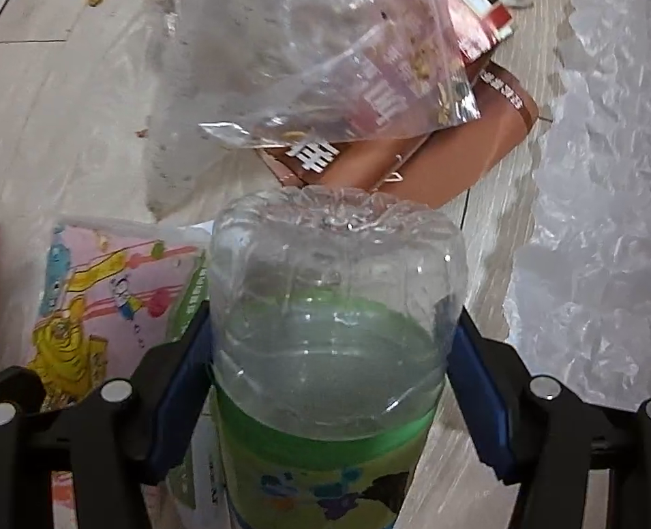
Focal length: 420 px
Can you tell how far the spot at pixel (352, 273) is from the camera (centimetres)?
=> 9.1
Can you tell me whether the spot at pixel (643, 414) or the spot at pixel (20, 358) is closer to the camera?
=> spot at pixel (643, 414)
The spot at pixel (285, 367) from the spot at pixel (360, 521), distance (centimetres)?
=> 5.9
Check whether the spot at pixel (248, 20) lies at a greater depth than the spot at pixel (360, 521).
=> yes
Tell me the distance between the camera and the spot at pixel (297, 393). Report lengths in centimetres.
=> 9.1
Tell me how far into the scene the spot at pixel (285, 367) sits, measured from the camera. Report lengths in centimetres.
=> 9.1
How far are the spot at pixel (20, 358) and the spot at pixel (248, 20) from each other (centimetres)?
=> 27.9
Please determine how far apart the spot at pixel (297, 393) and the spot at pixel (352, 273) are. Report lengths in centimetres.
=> 3.0
